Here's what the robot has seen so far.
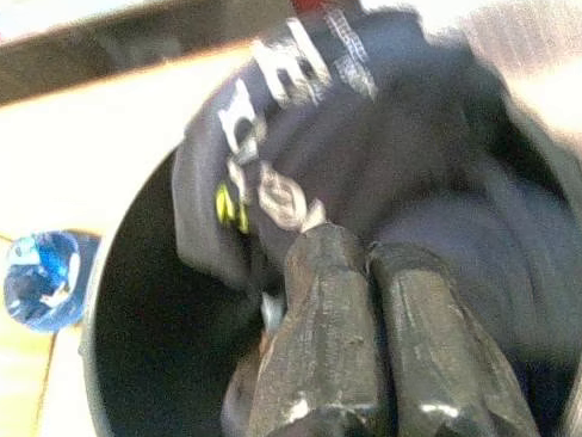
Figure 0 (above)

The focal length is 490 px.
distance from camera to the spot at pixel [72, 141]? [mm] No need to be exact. Around 704 mm.
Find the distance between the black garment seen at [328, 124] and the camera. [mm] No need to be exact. Approximately 233 mm.
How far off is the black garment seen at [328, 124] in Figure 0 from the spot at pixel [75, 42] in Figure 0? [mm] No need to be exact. About 430 mm.
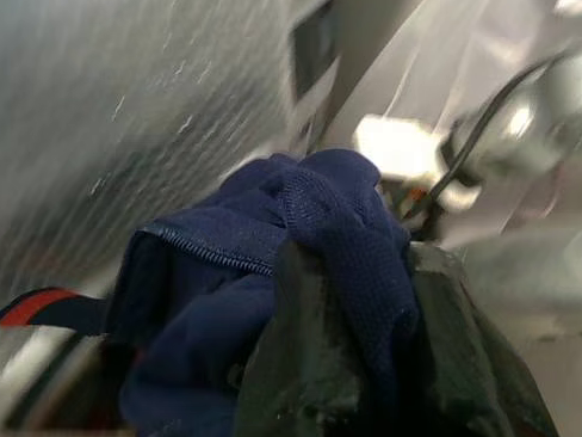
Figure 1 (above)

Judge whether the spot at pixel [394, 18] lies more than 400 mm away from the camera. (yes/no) yes
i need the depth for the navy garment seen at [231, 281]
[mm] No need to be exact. 113 mm from the camera.
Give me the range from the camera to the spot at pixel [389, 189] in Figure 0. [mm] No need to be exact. Estimated at 231 mm.
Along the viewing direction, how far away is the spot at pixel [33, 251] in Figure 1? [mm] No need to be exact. It's about 215 mm away.
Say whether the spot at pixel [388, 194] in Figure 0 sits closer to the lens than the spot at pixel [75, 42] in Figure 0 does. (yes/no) yes
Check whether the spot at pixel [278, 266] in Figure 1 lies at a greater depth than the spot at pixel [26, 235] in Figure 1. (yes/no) no
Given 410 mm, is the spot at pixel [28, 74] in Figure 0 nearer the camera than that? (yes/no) no
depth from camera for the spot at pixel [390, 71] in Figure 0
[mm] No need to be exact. Roughly 218 mm.
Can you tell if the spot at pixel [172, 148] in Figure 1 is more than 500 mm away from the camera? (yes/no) no
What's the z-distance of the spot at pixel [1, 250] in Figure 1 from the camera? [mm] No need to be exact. 201 mm or so.
